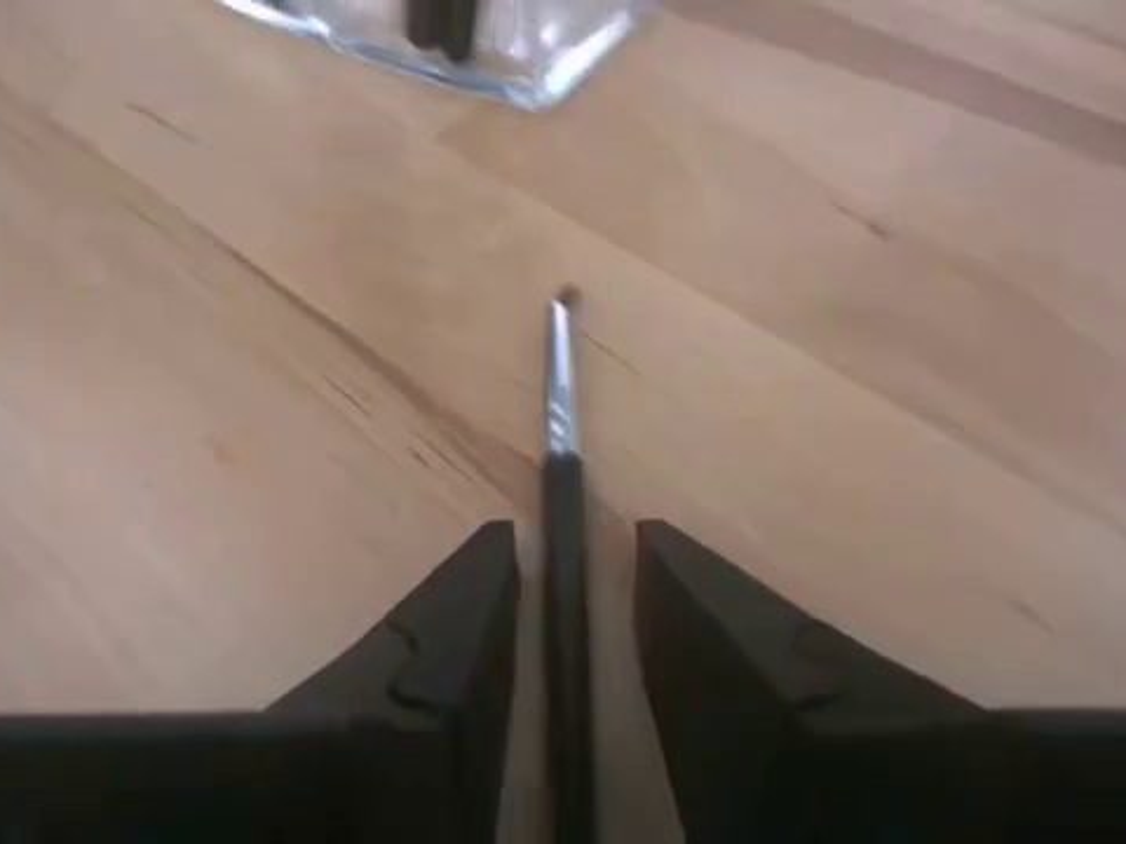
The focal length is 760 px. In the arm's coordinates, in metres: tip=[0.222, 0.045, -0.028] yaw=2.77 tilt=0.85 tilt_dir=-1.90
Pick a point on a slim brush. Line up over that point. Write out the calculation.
Slim brush: pixel (559, 423)
Spot straight below the gripper: (580, 556)
Gap right in the picture ~ -0.003 m
Gap up in the picture ~ 0.018 m
Picture right, in the arm's axes = (cos(yaw), sin(yaw)) = (cos(2.77), sin(2.77)) = (-0.932, 0.363)
Picture up, in the arm's axes = (-sin(yaw), cos(yaw)) = (-0.363, -0.932)
Move = gap right * picture right + gap up * picture up = -0.003 * (-0.932, 0.363) + 0.018 * (-0.363, -0.932) = (-0.004, -0.018) m
New position = tip + move = (0.222, 0.045) + (-0.004, -0.018) = (0.218, 0.027) m
Length of the move = sqrt((-0.004)**2 + (-0.018)**2) = 0.018 m
Lined up to begin with (within 0.02 m)? 0.018 < 0.02, so yes
